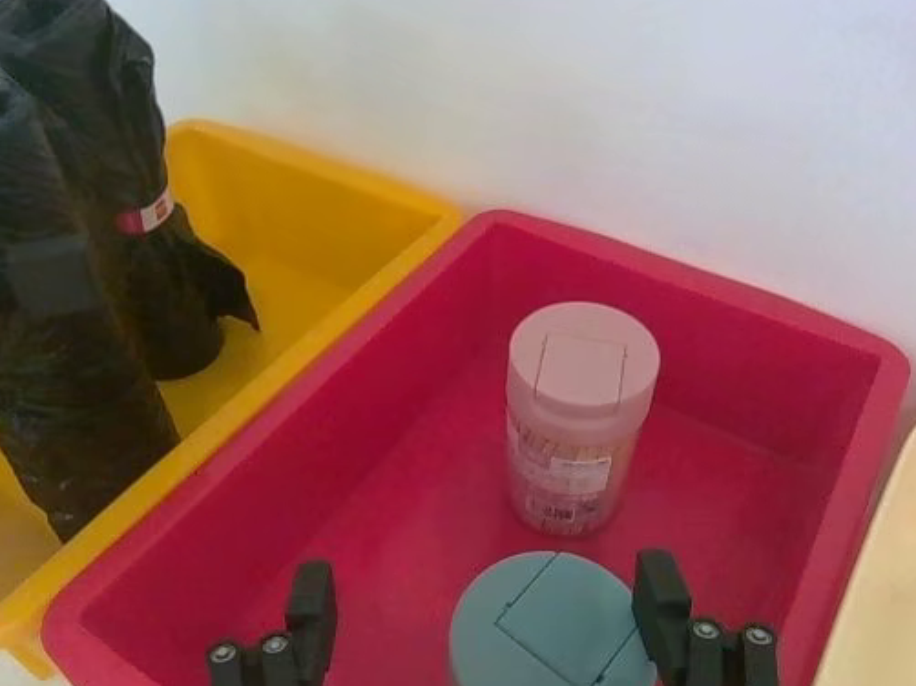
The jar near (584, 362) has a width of 0.045m.
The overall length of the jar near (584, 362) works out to 0.088m.
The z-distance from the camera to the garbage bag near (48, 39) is 0.227m.
